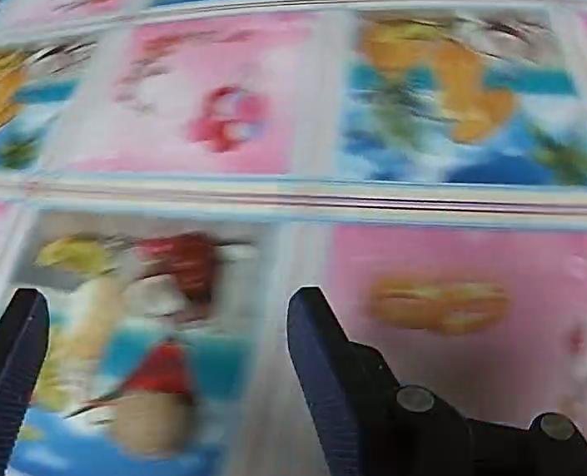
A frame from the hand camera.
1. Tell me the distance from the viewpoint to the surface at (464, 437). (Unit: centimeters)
Depth: 7.6 centimetres.
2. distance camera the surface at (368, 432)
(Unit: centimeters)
I'd estimate 7.7 centimetres.
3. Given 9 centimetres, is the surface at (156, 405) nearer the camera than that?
no
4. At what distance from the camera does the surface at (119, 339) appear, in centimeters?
Maybe 19.8 centimetres.
